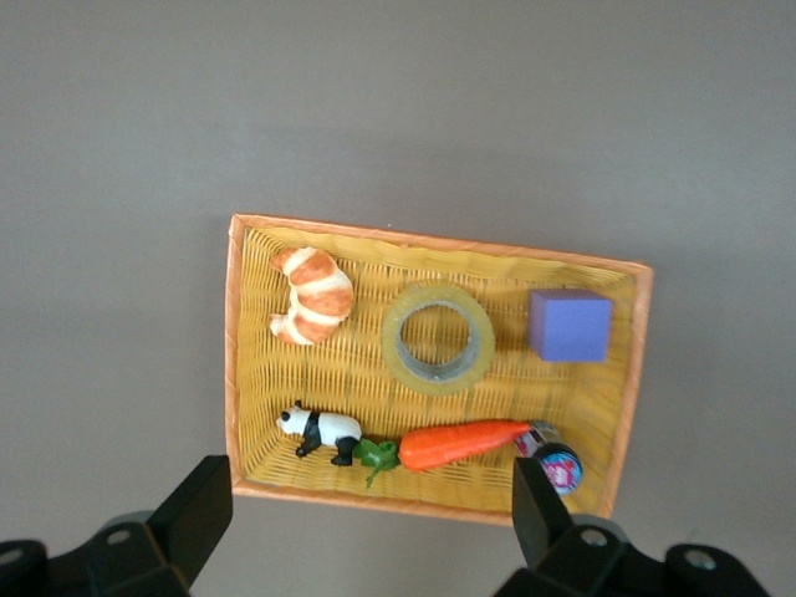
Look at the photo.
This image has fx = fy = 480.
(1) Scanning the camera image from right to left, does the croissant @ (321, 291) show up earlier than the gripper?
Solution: No.
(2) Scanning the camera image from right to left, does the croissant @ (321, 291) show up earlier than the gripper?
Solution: No.
